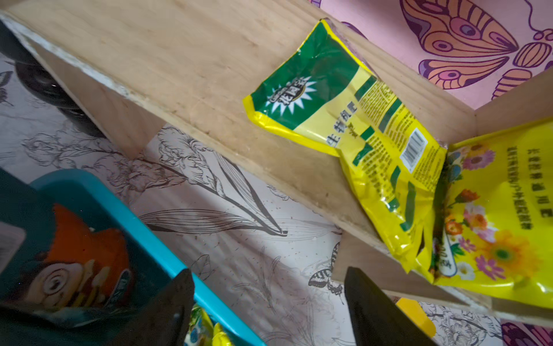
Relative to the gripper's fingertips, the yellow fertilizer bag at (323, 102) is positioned 32 mm to the right, 68 mm up and 65 mm forward.
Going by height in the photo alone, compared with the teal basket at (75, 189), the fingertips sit lower.
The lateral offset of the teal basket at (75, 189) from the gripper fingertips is 199 mm to the left.
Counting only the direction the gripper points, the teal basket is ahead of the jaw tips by 103 mm.
